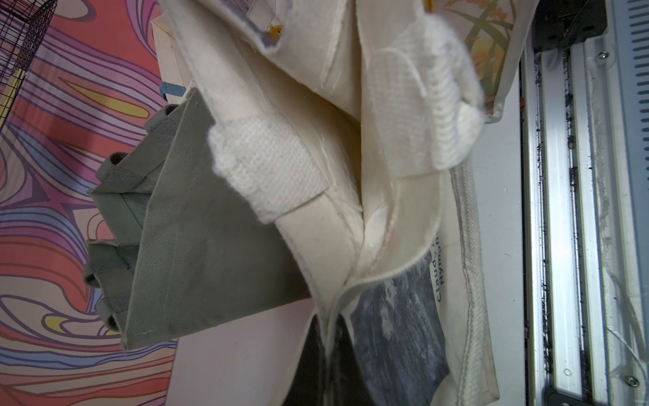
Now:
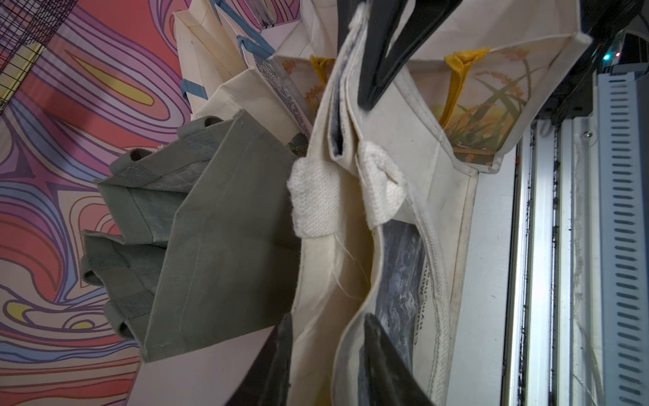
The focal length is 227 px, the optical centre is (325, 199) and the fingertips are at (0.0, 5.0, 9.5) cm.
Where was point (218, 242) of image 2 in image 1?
[198, 230]
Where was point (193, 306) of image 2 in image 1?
[174, 293]
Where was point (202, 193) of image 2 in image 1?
[170, 182]
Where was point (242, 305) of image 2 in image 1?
[236, 290]
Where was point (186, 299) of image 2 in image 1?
[166, 286]
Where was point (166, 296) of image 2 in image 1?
[144, 285]
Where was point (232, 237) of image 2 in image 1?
[211, 223]
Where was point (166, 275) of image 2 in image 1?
[142, 266]
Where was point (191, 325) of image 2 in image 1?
[176, 313]
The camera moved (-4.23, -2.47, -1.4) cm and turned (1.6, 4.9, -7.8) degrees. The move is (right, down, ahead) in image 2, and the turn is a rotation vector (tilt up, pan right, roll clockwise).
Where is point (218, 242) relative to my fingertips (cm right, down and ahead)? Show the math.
Match in image 1: (198, 230)
Lens distortion: small
Without the rotation = (198, 230) rotated by (-1.6, -4.9, 7.8) degrees = (167, 218)
Parallax in x = 167 - 218 = -51 px
Pixels from centre = 167 - 325 = -158 px
Depth = (focal length × move right - pixels from centre × move ahead) / parallax = (227 × (-4.23) - (-158) × (-1.4)) / (-51) = (-960.21 - 221.2) / (-51) = -1181.41 / (-51) = 23.2 cm
Right of the camera ≈ -11.0 cm
Down from the camera ≈ 4.1 cm
Offset = (right, down, depth) - fingertips = (-11.0, 4.1, 23.2) - (0.0, 5.0, 9.5) = (-11.0, -0.9, 13.7) cm
Would the fingertips close on that exact spot? no
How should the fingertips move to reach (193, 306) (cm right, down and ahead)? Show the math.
Match in image 1: (174, 293)
Lens distortion: small
Without the rotation = (174, 293) rotated by (-1.6, -4.9, 7.8) degrees = (129, 283)
Parallax in x = 129 - 193 = -64 px
Pixels from centre = 129 - 325 = -196 px
Depth = (focal length × move right - pixels from centre × move ahead) / parallax = (227 × (-4.23) - (-196) × (-1.4)) / (-64) = (-960.21 - 274.4) / (-64) = -1234.61 / (-64) = 19.3 cm
Right of the camera ≈ -11.3 cm
Down from the camera ≈ 8.5 cm
Offset = (right, down, depth) - fingertips = (-11.3, 8.5, 19.3) - (0.0, 5.0, 9.5) = (-11.3, 3.5, 9.8) cm
Would the fingertips close on that exact spot? no
